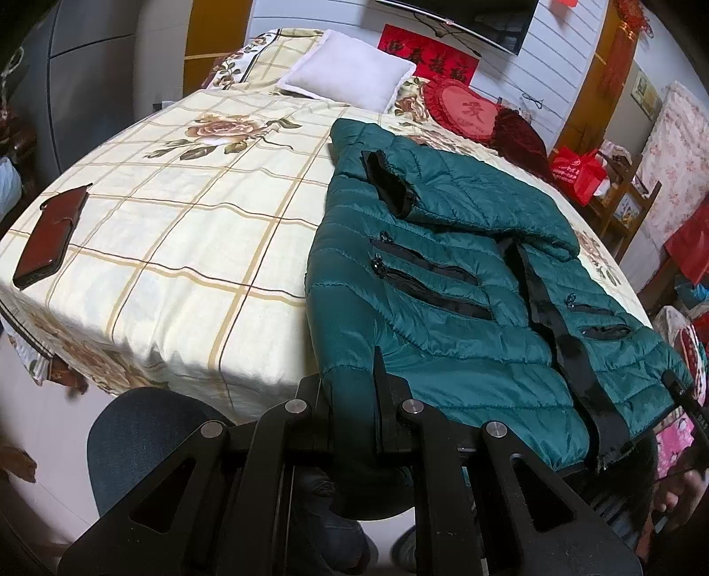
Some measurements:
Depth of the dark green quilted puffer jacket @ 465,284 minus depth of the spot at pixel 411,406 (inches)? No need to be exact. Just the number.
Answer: 6
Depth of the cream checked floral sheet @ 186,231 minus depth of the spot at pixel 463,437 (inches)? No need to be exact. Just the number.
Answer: 6
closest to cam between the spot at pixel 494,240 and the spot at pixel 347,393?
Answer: spot at pixel 347,393
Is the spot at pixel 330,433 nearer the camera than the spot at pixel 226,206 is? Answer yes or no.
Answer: Yes.
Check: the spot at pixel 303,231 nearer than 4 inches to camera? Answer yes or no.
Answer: No.
